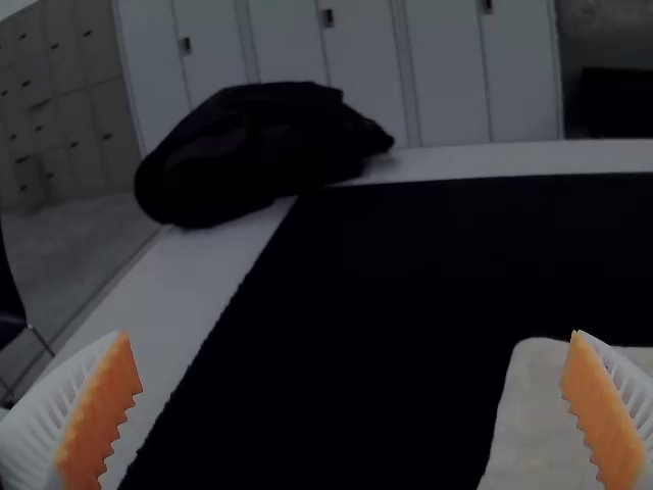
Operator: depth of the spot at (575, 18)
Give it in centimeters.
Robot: 354 cm
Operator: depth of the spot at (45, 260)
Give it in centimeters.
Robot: 309 cm
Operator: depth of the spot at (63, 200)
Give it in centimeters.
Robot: 415 cm
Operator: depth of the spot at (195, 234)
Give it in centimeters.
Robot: 86 cm
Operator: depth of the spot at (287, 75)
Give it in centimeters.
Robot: 351 cm
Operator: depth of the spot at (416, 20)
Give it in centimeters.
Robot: 324 cm
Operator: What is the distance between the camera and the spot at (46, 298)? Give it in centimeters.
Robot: 257 cm
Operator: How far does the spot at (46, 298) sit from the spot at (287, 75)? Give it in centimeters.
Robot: 208 cm
